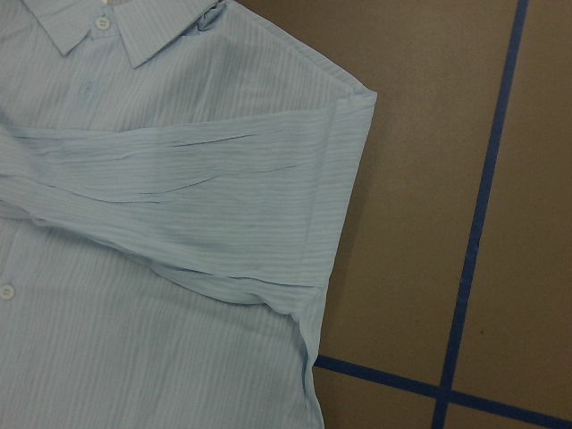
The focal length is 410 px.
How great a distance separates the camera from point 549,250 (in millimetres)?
359

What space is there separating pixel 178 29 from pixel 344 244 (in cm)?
25.1

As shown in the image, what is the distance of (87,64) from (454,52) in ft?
1.124

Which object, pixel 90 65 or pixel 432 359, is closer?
pixel 432 359

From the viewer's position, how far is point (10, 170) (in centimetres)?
34.5

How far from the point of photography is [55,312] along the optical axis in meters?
0.343

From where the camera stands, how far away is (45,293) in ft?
1.129

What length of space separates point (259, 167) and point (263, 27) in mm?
137

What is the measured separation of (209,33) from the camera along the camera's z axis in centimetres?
38.3

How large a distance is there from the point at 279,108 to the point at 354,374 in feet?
0.787

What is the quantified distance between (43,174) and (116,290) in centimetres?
11.6

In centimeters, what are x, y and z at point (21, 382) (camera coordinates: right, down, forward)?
(-21.6, 13.8, 33.5)

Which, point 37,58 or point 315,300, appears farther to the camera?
point 37,58

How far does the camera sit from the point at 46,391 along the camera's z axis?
0.335 metres

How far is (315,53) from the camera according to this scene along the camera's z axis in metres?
0.386

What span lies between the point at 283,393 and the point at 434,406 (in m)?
0.124

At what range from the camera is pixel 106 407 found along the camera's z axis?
0.333 m

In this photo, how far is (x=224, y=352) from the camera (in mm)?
341

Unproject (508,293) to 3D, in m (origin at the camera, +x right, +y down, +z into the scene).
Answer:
(0.190, 0.069, 0.353)

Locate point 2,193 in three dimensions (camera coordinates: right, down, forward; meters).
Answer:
(-0.239, -0.017, 0.346)
